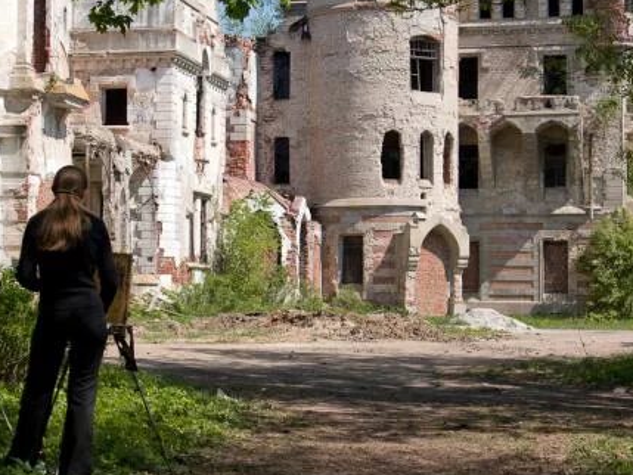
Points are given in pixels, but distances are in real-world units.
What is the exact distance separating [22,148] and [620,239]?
26402mm

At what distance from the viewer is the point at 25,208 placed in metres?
27.7

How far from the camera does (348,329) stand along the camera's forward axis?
3293 cm

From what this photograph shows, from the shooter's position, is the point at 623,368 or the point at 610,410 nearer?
the point at 610,410

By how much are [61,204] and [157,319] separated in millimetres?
24085

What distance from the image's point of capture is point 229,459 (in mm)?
11222

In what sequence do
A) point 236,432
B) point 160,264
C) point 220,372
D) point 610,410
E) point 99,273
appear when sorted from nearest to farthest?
1. point 99,273
2. point 236,432
3. point 610,410
4. point 220,372
5. point 160,264

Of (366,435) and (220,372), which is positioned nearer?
(366,435)

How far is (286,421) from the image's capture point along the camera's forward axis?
1431 centimetres

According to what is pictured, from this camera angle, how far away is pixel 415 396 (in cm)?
1763

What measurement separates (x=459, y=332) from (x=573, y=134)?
56.5ft

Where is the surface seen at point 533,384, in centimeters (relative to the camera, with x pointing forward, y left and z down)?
(1978, -321, 217)

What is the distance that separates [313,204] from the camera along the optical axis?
46.0m

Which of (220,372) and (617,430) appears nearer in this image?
(617,430)

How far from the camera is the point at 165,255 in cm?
3641

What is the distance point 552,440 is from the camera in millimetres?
12935

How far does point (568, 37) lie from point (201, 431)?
4008 cm

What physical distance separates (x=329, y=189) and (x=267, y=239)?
5319 mm

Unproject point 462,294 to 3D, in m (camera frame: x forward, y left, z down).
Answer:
(48.41, -5.30, 2.06)

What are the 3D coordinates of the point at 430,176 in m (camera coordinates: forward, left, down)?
(45.48, -3.88, -2.09)

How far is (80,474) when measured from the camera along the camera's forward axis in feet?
28.4

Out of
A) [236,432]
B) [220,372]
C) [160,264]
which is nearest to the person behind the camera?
[236,432]

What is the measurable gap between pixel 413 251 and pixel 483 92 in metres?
9.70
